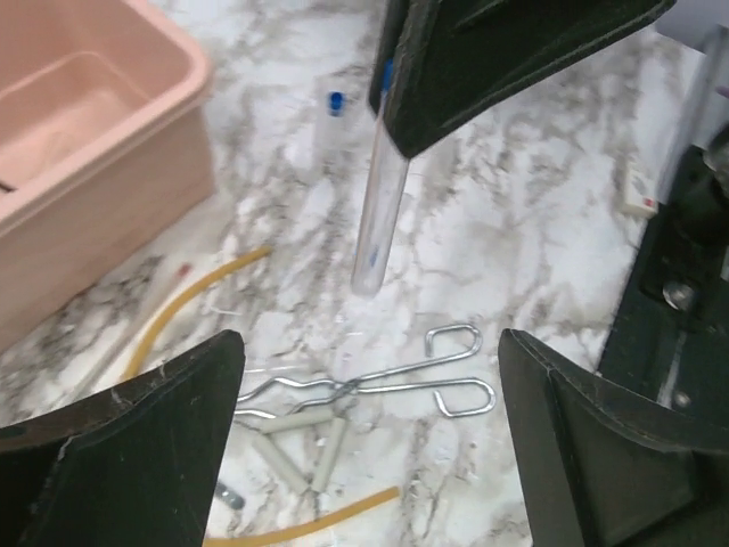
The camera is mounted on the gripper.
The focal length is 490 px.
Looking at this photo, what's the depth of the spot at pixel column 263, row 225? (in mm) 453 mm
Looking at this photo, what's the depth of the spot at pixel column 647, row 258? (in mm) 457 mm
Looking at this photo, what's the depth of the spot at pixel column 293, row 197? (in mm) 467 mm
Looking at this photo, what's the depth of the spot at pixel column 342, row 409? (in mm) 391 mm
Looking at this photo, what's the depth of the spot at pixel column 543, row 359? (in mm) 112 mm
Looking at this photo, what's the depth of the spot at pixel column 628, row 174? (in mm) 486 mm
